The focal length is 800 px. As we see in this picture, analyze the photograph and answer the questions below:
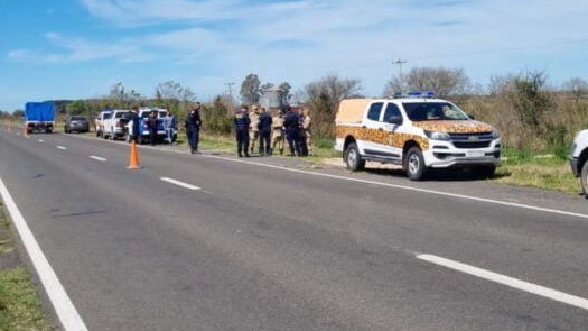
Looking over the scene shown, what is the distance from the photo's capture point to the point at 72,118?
68.7 m

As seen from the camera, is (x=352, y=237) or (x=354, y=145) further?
(x=354, y=145)

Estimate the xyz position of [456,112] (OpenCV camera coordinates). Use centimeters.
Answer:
(386, -126, 1904)

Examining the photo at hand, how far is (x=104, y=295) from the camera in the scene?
742 centimetres

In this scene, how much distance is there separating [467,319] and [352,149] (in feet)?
48.0

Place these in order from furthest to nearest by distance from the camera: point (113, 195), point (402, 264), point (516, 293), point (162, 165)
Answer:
point (162, 165)
point (113, 195)
point (402, 264)
point (516, 293)

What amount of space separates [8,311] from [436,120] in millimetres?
12877

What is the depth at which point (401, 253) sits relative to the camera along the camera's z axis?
8917 mm

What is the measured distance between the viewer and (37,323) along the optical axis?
652 centimetres

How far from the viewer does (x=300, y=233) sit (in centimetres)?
1042

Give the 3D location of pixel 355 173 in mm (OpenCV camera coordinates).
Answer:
(1556, 191, 20293)

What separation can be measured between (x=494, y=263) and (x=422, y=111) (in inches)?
426

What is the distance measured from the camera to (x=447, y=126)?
1765cm

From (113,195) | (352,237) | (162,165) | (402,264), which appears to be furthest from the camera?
(162,165)

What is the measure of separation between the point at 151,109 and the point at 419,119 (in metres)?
26.1

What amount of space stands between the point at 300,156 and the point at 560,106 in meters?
9.30

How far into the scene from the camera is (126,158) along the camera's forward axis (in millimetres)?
27740

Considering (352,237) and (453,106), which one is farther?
(453,106)

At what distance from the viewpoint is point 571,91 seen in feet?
94.2

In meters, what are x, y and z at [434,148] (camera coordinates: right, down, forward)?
(3.02, -0.37, 17.34)

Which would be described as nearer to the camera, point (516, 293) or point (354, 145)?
point (516, 293)

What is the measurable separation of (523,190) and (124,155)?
59.2ft

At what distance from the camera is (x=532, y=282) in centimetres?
731
